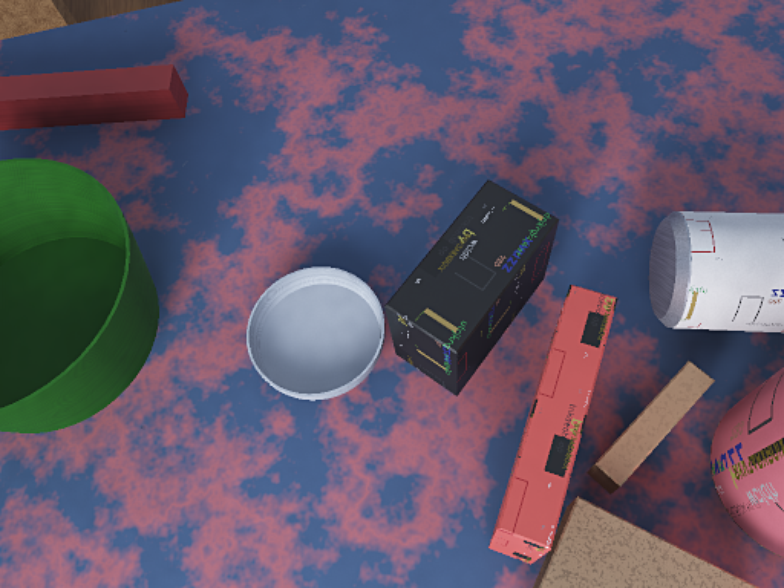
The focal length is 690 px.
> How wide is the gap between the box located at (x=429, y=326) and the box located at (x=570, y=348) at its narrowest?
2 cm
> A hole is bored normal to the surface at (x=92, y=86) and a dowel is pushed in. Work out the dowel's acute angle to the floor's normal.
1 degree
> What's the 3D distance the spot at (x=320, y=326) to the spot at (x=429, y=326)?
8 cm
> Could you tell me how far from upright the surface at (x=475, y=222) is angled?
90 degrees
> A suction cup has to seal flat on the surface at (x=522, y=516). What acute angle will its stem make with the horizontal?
90 degrees
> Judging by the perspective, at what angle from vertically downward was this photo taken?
26 degrees
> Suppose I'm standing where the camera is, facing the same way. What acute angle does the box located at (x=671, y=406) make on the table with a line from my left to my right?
44 degrees
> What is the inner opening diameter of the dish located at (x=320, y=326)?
6 cm
